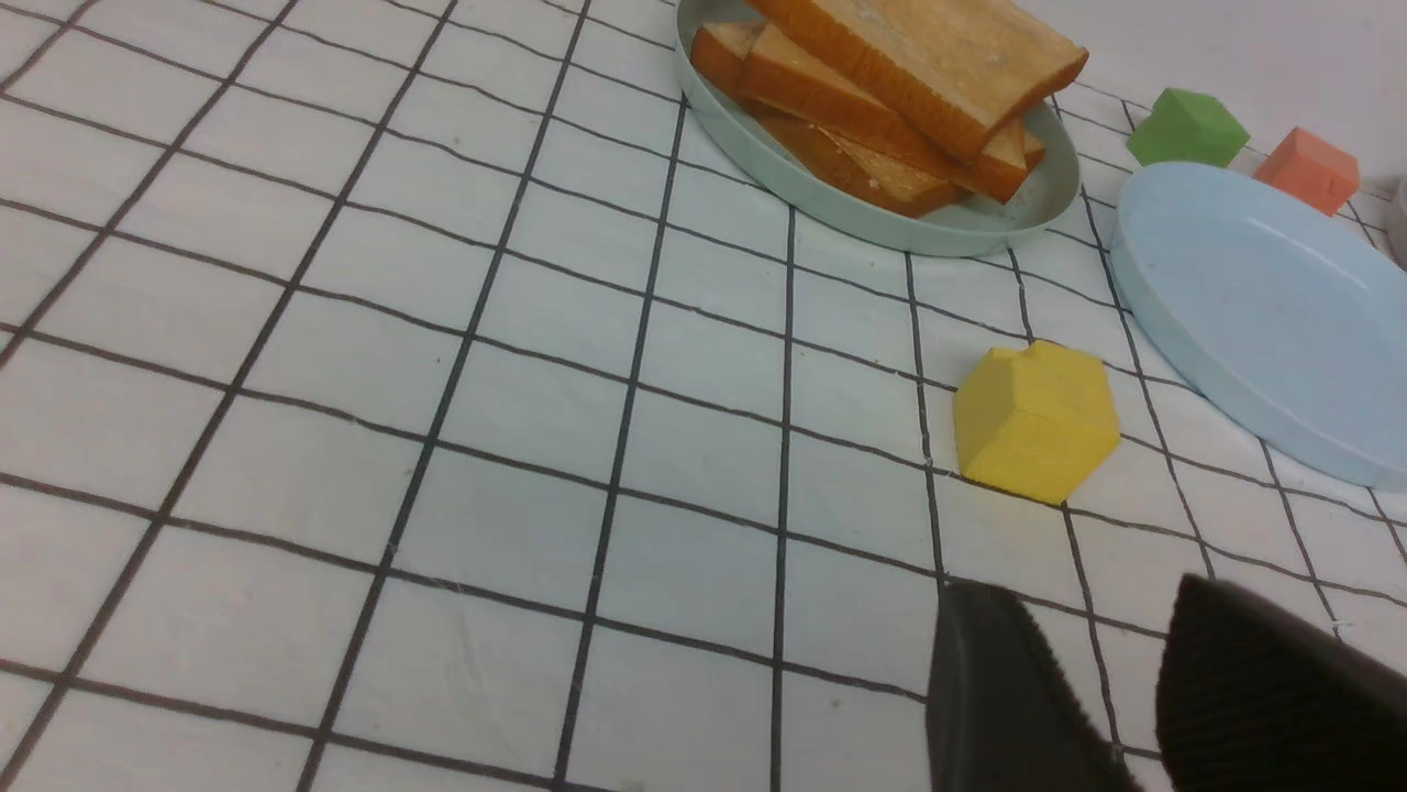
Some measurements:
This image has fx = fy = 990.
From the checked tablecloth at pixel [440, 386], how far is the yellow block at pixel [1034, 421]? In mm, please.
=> 164
